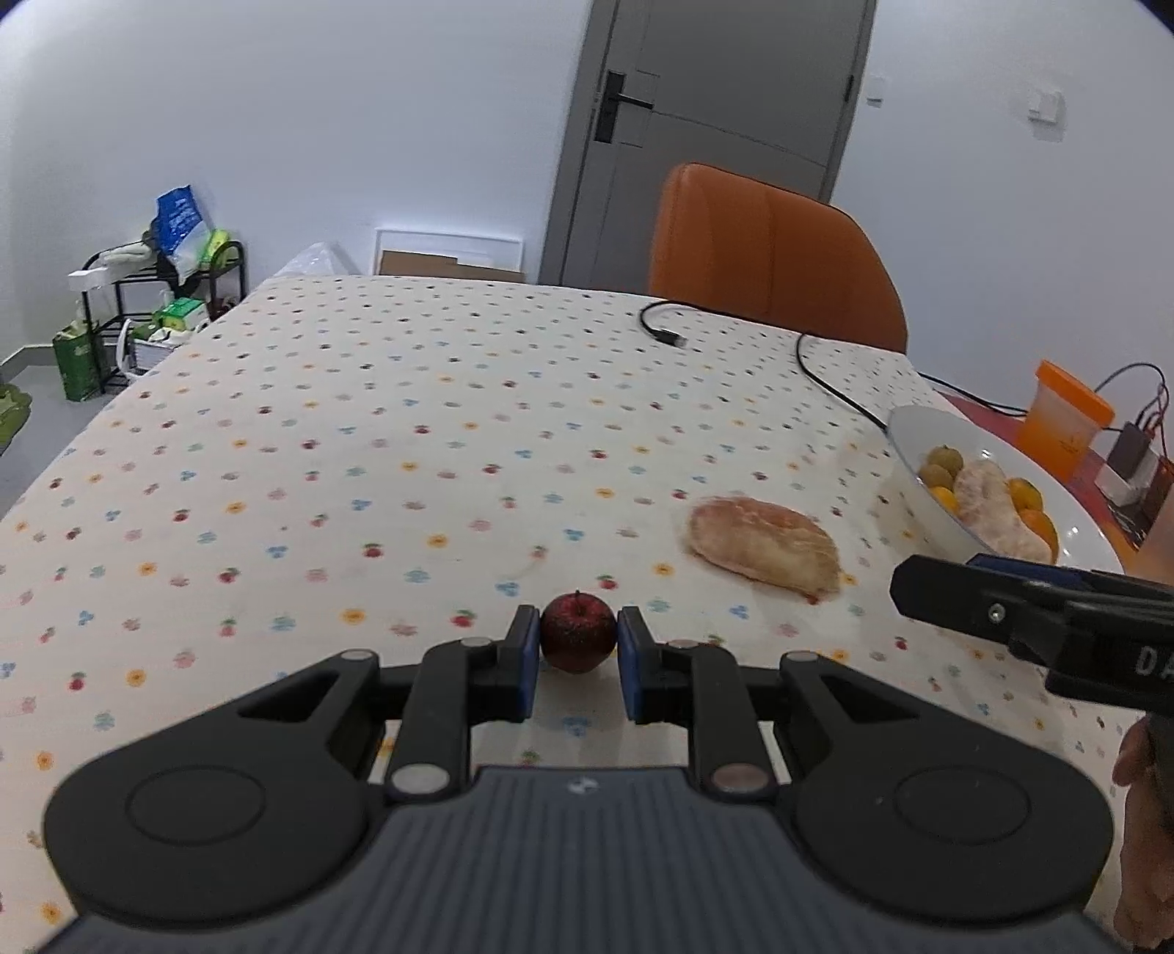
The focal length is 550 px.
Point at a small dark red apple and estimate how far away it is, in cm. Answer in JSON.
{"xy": [577, 624], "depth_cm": 14.3}
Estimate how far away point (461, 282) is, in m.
0.469
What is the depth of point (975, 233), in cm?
91.2
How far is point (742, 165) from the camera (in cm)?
143.7
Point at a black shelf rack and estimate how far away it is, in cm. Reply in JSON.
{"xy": [230, 256], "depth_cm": 135.6}
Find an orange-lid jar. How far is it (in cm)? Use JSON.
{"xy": [1045, 442], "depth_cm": 39.5}
